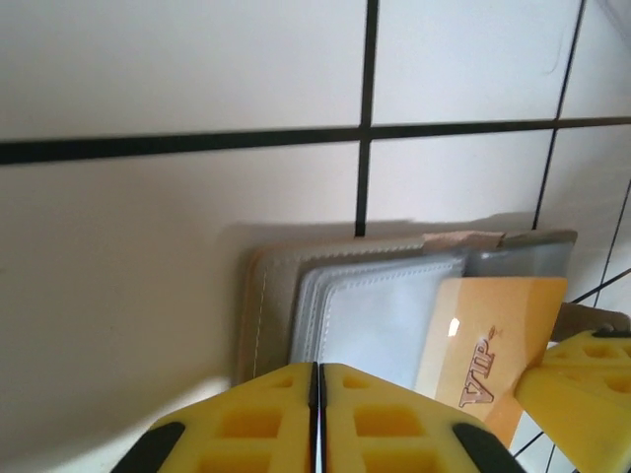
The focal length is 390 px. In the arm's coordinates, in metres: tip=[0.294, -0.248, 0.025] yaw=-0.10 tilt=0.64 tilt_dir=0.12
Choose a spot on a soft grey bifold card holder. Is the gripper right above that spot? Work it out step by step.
Soft grey bifold card holder: at (362, 314)
Going straight down, the gripper lands at: (302, 365)
Error right in the image ≈ 0.018 m
Error up in the image ≈ 0.009 m
Image right, in the arm's axes = (cos(yaw), sin(yaw)) = (cos(-0.10), sin(-0.10)) = (0.995, -0.100)
Image up, in the arm's axes = (-sin(yaw), cos(yaw)) = (0.100, 0.995)
Move = error right × image right + error up × image up = 0.018 × (0.995, -0.100) + 0.009 × (0.100, 0.995) = (0.019, 0.007) m
Target = tip + move = (0.294, -0.248) + (0.019, 0.007) = (0.313, -0.241) m
Length of the move = √(0.019² + 0.007²) = 0.02025 m
Lined up (within 0.02 m)? 0.02025 ≥ 0.02, so no
